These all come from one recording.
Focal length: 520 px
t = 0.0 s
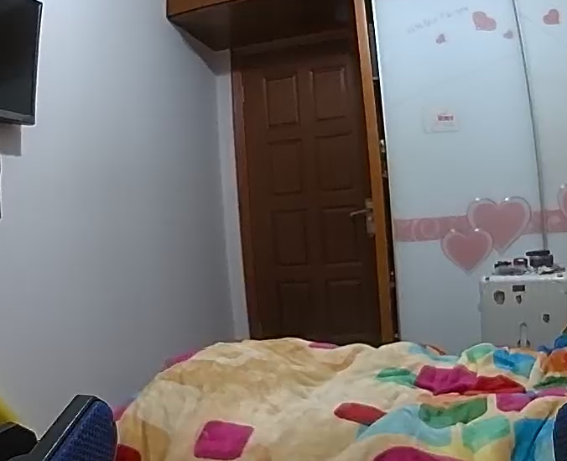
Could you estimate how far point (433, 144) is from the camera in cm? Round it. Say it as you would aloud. Two hundred twenty-four centimetres
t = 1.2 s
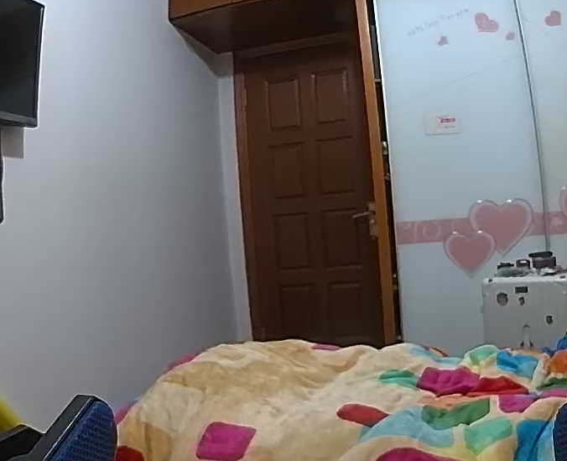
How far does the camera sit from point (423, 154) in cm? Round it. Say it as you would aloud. Two hundred twenty-six centimetres
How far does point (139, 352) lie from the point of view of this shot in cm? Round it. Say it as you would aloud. Two hundred fifteen centimetres
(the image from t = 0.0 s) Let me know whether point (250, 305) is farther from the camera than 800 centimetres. No
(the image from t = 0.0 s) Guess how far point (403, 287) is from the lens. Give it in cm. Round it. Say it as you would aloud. Two hundred twenty-eight centimetres
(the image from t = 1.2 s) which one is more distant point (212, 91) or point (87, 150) Point (212, 91)
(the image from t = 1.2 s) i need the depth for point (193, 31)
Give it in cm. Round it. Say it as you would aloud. Two hundred seventy-nine centimetres
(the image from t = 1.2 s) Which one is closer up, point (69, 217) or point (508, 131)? Point (69, 217)
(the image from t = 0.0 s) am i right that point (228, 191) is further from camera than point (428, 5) Yes
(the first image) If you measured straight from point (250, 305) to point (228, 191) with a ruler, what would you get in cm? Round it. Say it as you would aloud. Seventy-one centimetres
